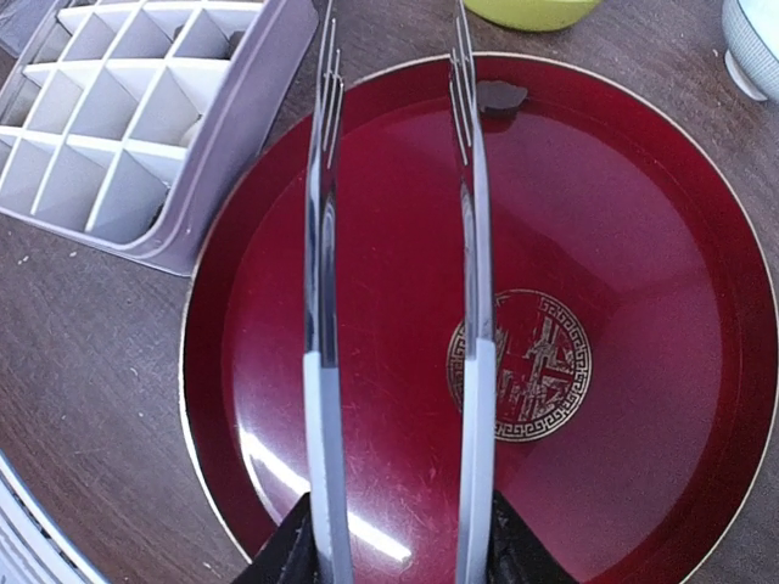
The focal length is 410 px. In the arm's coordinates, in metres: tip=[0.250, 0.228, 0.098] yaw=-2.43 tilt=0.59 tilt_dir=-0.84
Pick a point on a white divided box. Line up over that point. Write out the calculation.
White divided box: at (190, 72)
Spot straight below the gripper: (404, 445)
Gap right in the picture ~ -0.097 m
Gap up in the picture ~ 0.167 m
Picture right, in the arm's axes = (cos(yaw), sin(yaw)) = (cos(-2.43), sin(-2.43)) = (-0.757, -0.653)
Picture up, in the arm's axes = (-sin(yaw), cos(yaw)) = (0.653, -0.757)
Move = gap right * picture right + gap up * picture up = -0.097 * (-0.757, -0.653) + 0.167 * (0.653, -0.757) = (0.182, -0.063) m
New position = tip + move = (0.250, 0.228) + (0.182, -0.063) = (0.432, 0.165) m
Length of the move = sqrt(0.182**2 + (-0.063)**2) = 0.193 m
Lined up before the move (within 0.02 m)? 0.193 >= 0.02, so no
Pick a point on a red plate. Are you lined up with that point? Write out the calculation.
Red plate: at (637, 316)
Spot straight below the gripper: (404, 445)
Gap right in the picture ~ 0.117 m
Gap up in the picture ~ 0.054 m
Picture right, in the arm's axes = (cos(yaw), sin(yaw)) = (cos(-2.43), sin(-2.43)) = (-0.757, -0.653)
Picture up, in the arm's axes = (-sin(yaw), cos(yaw)) = (0.653, -0.757)
Move = gap right * picture right + gap up * picture up = 0.117 * (-0.757, -0.653) + 0.054 * (0.653, -0.757) = (-0.053, -0.117) m
New position = tip + move = (0.250, 0.228) + (-0.053, -0.117) = (0.197, 0.111) m
Length of the move = sqrt((-0.053)**2 + (-0.117)**2) = 0.128 m
Lined up (within 0.02 m)? 0.128 >= 0.02, so no
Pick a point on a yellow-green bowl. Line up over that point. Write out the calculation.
Yellow-green bowl: at (523, 17)
Spot straight below the gripper: (404, 445)
Gap right in the picture ~ 0.070 m
Gap up in the picture ~ 0.214 m
Picture right, in the arm's axes = (cos(yaw), sin(yaw)) = (cos(-2.43), sin(-2.43)) = (-0.757, -0.653)
Picture up, in the arm's axes = (-sin(yaw), cos(yaw)) = (0.653, -0.757)
Move = gap right * picture right + gap up * picture up = 0.070 * (-0.757, -0.653) + 0.214 * (0.653, -0.757) = (0.087, -0.208) m
New position = tip + move = (0.250, 0.228) + (0.087, -0.208) = (0.337, 0.020) m
Length of the move = sqrt(0.087**2 + (-0.208)**2) = 0.225 m
Lined up before the move (within 0.02 m)? 0.225 >= 0.02, so no
